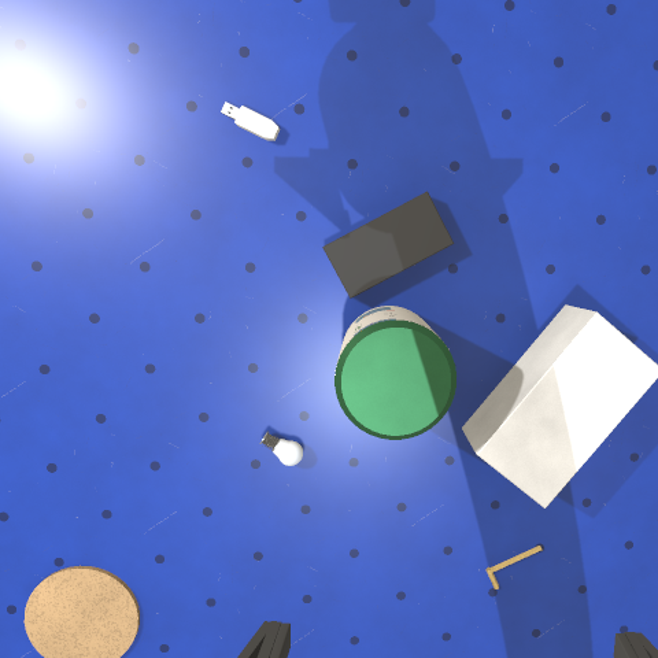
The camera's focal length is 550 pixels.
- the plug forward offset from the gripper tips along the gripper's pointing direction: 31.5cm
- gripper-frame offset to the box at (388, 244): Left by 2.6cm, then up by 7.9cm, then forward by 31.1cm
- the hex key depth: 46.4cm
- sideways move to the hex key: Right by 7.4cm
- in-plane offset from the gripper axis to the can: Left by 1.9cm, then up by 0.3cm
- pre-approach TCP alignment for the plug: Left by 12.4cm, then up by 16.8cm
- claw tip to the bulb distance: 33.1cm
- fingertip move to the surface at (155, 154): Left by 19.8cm, then up by 14.6cm, then forward by 31.9cm
